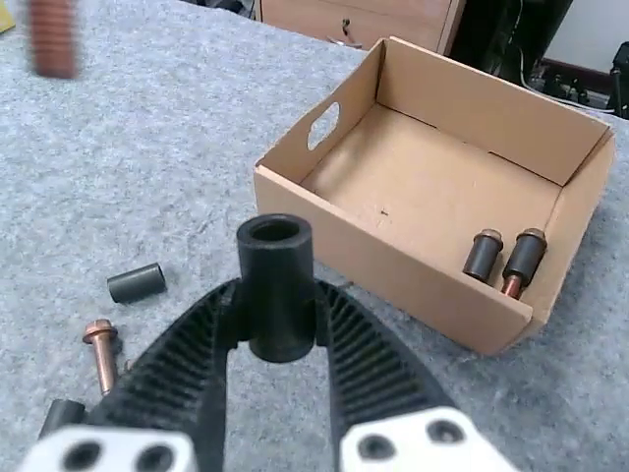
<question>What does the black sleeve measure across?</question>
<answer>2 cm.</answer>
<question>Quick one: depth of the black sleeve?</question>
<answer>12 cm.</answer>
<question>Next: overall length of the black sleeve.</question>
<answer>4 cm.</answer>
